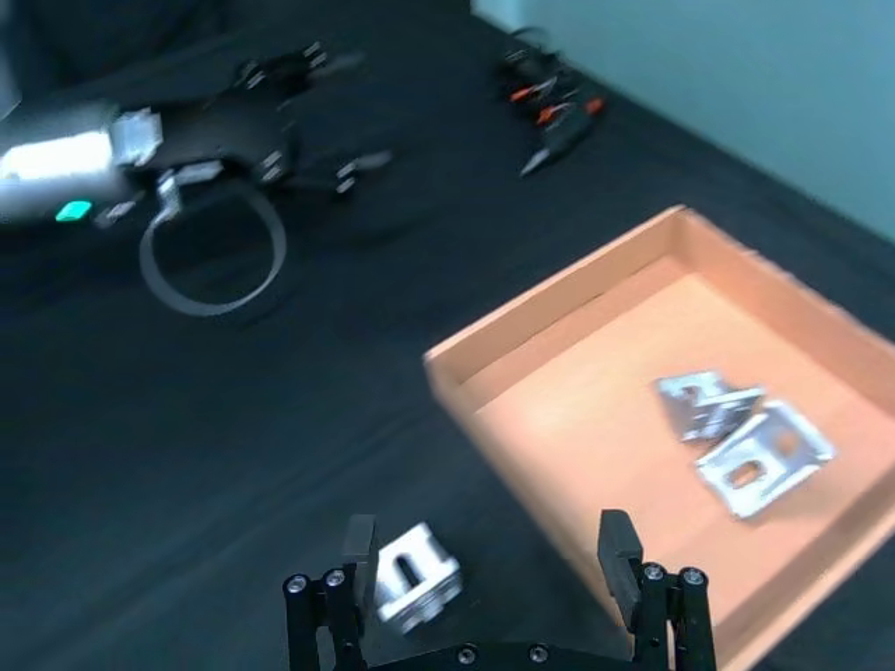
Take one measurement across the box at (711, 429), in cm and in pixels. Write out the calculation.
Actual span ~ 20.2 cm
Edges: (578, 263), (835, 585)
Span in pixels = sqrt((835 - 578)**2 + (585 - 263)**2) = 412 px
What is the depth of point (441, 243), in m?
0.415
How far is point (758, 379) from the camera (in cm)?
32.4
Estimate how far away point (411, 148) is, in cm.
48.9
